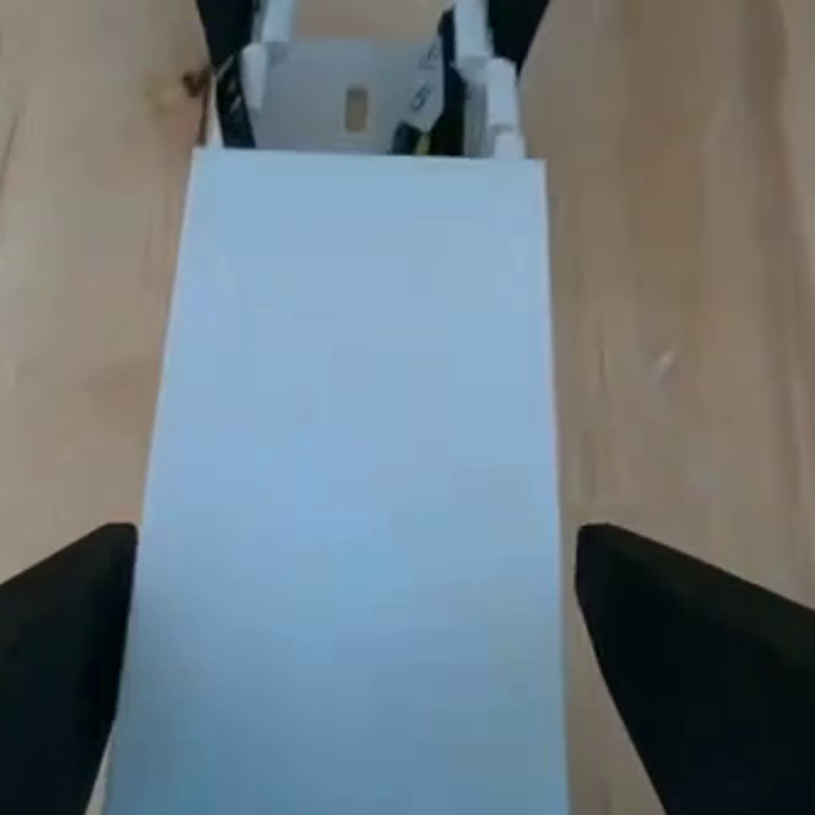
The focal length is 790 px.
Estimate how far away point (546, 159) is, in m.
0.170
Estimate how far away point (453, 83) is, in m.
0.129
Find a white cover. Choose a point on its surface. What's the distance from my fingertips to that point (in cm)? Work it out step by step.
Where the fingertips would meet: pixel (368, 572), depth: about 10.9 cm
White cover: pixel (356, 439), depth: about 9.7 cm
Forward = object depth - fingertip depth = 9.7 - 10.9 = -1.2 cm
Right of the fingertips: about -0.3 cm
Down from the fingertips: about -1.8 cm
Total distance = sqrt(forward^2 + right^2 + down^2) = sqrt((-1.2)^2 + (-0.3)^2 + (-1.8)^2) = 2.2 cm
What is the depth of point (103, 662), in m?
0.090
